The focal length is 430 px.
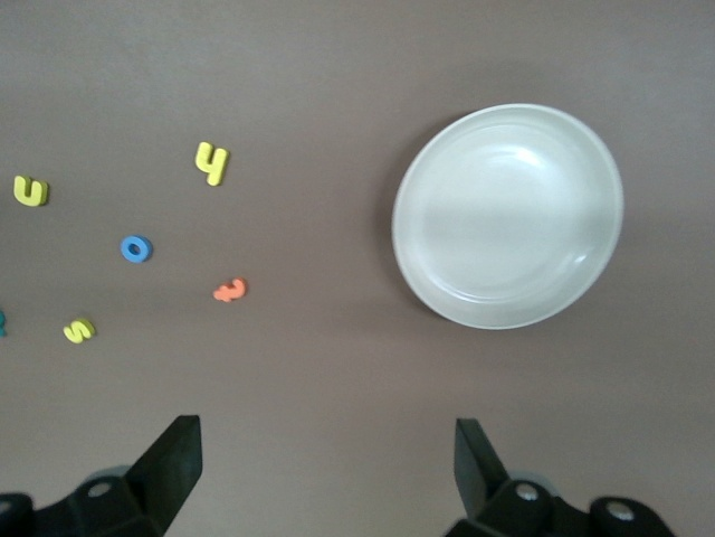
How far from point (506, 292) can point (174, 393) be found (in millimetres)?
356

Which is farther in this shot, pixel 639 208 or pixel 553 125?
pixel 639 208

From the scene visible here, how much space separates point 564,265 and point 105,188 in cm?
42.7

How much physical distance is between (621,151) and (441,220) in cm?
16.9

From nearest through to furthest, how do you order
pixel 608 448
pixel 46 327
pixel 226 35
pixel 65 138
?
1. pixel 226 35
2. pixel 65 138
3. pixel 46 327
4. pixel 608 448

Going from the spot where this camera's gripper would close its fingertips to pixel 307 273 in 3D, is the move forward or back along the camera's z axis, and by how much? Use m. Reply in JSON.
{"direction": "forward", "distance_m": 0.251}

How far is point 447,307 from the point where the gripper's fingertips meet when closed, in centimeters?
25.9

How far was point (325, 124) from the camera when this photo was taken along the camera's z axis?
0.37 meters

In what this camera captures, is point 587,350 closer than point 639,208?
No

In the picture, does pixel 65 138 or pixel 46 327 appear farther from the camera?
pixel 46 327

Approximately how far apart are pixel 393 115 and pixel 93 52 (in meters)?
0.26

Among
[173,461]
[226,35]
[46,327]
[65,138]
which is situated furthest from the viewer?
[46,327]

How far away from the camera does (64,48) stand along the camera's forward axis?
355mm

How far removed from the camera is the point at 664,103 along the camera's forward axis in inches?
14.42

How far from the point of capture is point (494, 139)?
36.9 centimetres

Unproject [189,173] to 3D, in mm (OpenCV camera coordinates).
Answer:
(-153, -86, 386)

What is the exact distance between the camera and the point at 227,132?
0.38 metres

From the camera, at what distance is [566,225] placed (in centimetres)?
39.4

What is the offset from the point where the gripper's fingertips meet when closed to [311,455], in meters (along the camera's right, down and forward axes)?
(-0.044, 0.146, 0.314)

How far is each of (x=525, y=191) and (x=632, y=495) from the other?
1.234 ft

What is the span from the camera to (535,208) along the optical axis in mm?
390

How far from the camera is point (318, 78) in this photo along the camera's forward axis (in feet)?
1.19

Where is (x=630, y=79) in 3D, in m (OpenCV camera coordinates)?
(0.228, -0.160, 0.361)

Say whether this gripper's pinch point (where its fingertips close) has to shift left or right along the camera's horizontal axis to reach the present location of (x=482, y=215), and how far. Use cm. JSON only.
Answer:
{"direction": "right", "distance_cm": 12.1}

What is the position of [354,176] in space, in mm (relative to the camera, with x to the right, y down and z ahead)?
(-5, -84, 386)

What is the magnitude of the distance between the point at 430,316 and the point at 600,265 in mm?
160

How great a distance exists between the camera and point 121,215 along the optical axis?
397 mm
